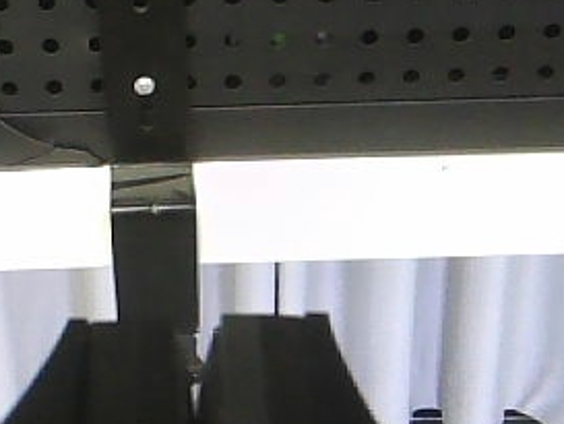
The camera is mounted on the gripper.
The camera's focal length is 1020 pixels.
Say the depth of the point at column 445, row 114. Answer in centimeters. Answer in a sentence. From where the picture was taken, the point at column 445, row 114 is about 37.5 centimeters away.
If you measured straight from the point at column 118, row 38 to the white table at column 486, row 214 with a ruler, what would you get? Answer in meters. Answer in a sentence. The real-world distance between the point at column 118, row 38 and the white table at column 486, row 214 is approximately 0.145 meters.
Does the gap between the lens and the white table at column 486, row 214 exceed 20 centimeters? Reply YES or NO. YES.
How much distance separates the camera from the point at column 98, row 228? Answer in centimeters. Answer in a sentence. Relative to the camera, the point at column 98, row 228 sits at a depth of 35.6 centimeters.
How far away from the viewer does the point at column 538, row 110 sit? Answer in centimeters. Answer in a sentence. The distance between the lens and the point at column 538, row 110 is 37.9 centimeters.
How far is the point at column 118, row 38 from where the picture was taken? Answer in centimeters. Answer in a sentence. In camera coordinates, the point at column 118, row 38 has a depth of 34.2 centimeters.
